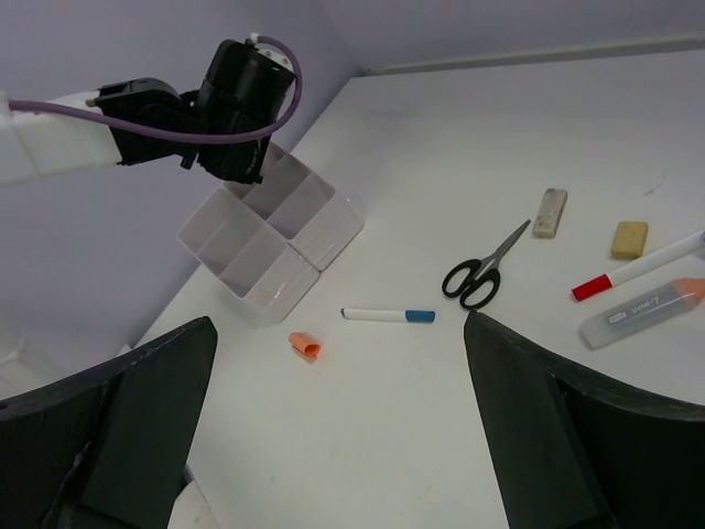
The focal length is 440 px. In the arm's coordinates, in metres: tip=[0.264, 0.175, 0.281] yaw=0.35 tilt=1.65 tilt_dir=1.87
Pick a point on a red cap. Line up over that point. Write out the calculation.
Red cap: at (600, 283)
Going straight down, the gripper lands at: (541, 512)
Error right in the picture: about 0.102 m
Error up in the picture: about 0.153 m
Picture right, in the arm's axes = (cos(yaw), sin(yaw)) = (cos(0.35), sin(0.35)) = (0.939, 0.343)
Picture up, in the arm's axes = (-sin(yaw), cos(yaw)) = (-0.343, 0.939)
Move = error right * picture right + error up * picture up = 0.102 * (0.939, 0.343) + 0.153 * (-0.343, 0.939) = (0.043, 0.179) m
Target = tip + move = (0.264, 0.175) + (0.043, 0.179) = (0.307, 0.354) m
Length of the move = sqrt(0.043^2 + 0.179^2) = 0.184 m
Lined up to begin with (within 0.02 m)? 0.184 >= 0.02, so no
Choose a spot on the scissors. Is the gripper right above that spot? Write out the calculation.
Scissors: at (483, 270)
Going straight down, the gripper lands at: (541, 512)
Error right in the picture: about 0.011 m (measured parallel to the ground, though from here the point appears left of the landing spot)
Error up in the picture: about 0.220 m
Picture right, in the arm's axes = (cos(yaw), sin(yaw)) = (cos(0.35), sin(0.35)) = (0.939, 0.343)
Picture up, in the arm's axes = (-sin(yaw), cos(yaw)) = (-0.343, 0.939)
Move = error right * picture right + error up * picture up = 0.011 * (0.939, 0.343) + 0.220 * (-0.343, 0.939) = (-0.065, 0.210) m
Target = tip + move = (0.264, 0.175) + (-0.065, 0.210) = (0.199, 0.385) m
Length of the move = sqrt((-0.065)^2 + 0.210^2) = 0.220 m
Lined up (within 0.02 m)? 0.220 >= 0.02, so no
